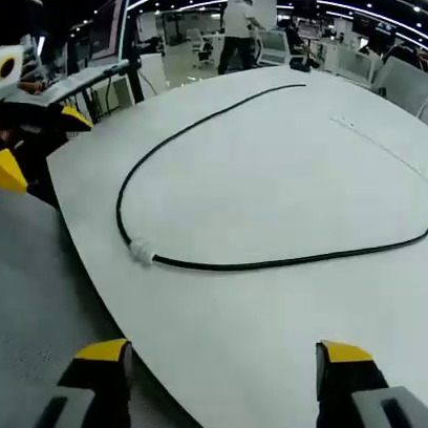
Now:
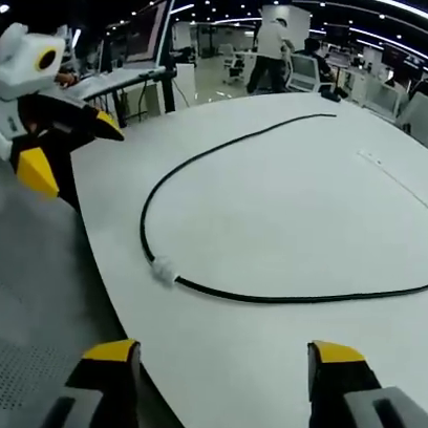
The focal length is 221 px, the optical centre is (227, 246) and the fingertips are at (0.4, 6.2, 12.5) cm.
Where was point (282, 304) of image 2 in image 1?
[259, 269]
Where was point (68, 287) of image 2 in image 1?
[60, 287]
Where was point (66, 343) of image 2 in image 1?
[62, 336]
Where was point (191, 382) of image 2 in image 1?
[178, 358]
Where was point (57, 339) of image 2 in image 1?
[51, 334]
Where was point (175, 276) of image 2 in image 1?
[152, 255]
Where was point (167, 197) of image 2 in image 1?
[142, 181]
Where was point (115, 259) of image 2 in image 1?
[96, 249]
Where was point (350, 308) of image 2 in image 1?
[332, 267]
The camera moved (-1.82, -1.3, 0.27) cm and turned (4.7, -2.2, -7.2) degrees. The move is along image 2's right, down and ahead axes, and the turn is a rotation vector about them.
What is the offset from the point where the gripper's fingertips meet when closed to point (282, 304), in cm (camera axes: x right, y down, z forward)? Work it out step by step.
In image 1: (259, 269)
Lens distortion: too large to triangulate
Estimated depth: about 21.6 cm
Right of the camera: about 5.6 cm
Down from the camera: about 5.9 cm
From the fingertips = (right, down, depth) - fingertips = (5.6, 5.9, 21.6) - (0.4, 6.2, 12.5) = (5.2, -0.3, 9.1) cm
Between the fingers? no
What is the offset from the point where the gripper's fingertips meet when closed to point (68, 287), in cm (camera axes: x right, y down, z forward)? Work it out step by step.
In image 1: (60, 287)
Lens distortion: too large to triangulate
Estimated depth: about 21.2 cm
Right of the camera: about -19.1 cm
Down from the camera: about 4.9 cm
From the fingertips = (right, down, depth) - fingertips = (-19.1, 4.9, 21.2) - (0.4, 6.2, 12.5) = (-19.5, -1.3, 8.7) cm
Between the fingers? no
